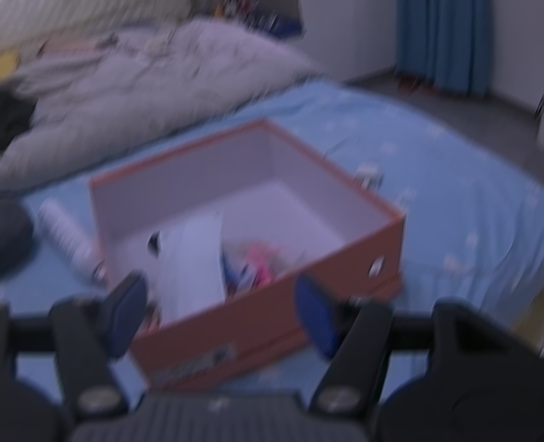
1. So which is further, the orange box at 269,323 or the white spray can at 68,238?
The white spray can
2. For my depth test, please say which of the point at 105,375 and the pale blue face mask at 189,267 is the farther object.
The pale blue face mask at 189,267
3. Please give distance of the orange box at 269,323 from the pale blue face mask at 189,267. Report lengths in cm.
Roughly 10.9 cm
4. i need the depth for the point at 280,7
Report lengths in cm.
Roughly 199.5 cm
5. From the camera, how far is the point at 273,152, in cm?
Roughly 68.2 cm
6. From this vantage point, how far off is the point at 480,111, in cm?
Roughly 204.3 cm
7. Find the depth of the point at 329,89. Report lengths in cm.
Roughly 102.2 cm
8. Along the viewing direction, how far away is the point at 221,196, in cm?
Roughly 69.6 cm
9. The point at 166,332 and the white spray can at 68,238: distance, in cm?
Roughly 32.6 cm
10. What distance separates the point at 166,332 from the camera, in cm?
Roughly 34.0 cm
